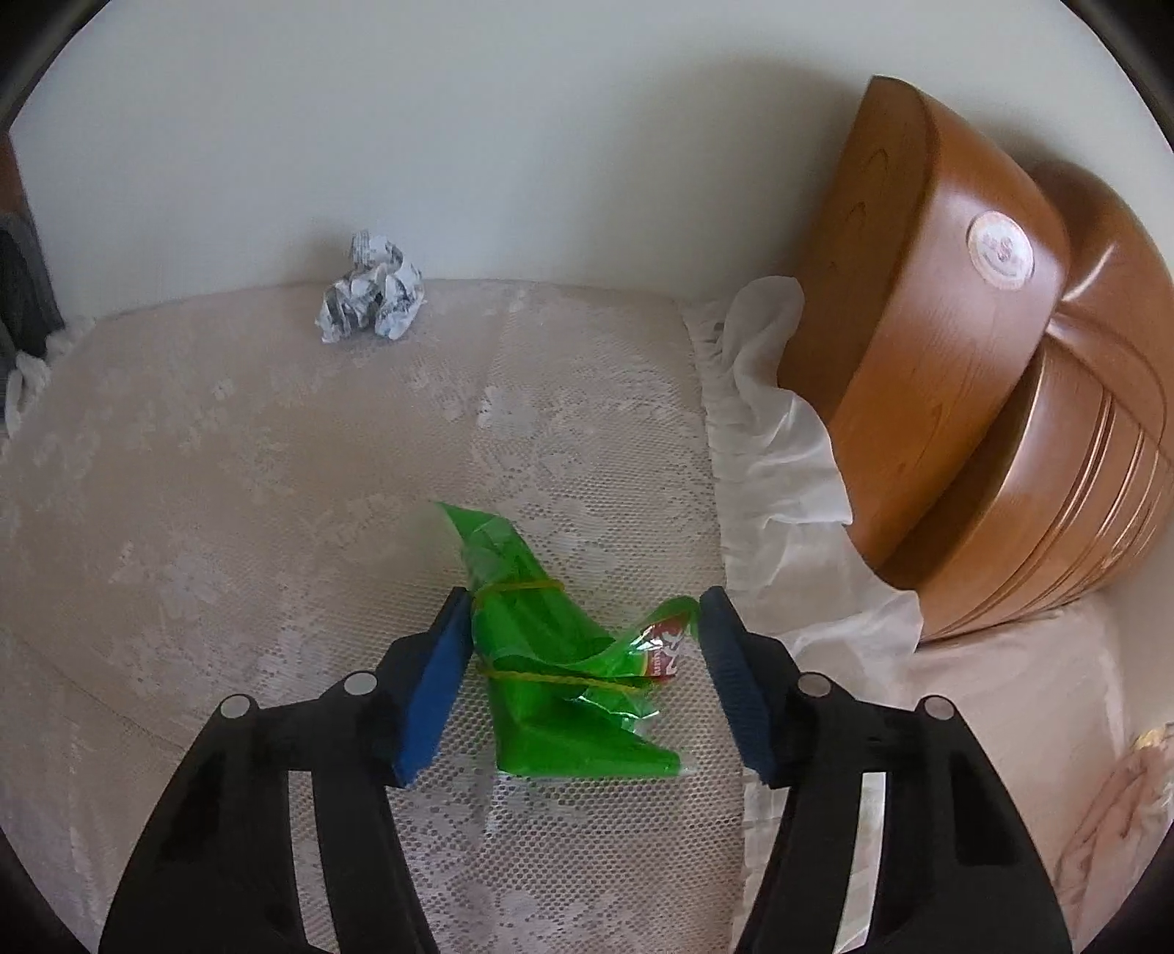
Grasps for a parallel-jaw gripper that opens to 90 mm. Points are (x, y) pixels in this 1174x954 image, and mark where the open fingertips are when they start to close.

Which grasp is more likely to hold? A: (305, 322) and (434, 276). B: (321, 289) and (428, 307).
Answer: B

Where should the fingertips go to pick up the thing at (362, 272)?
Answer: [[317, 287], [442, 306]]

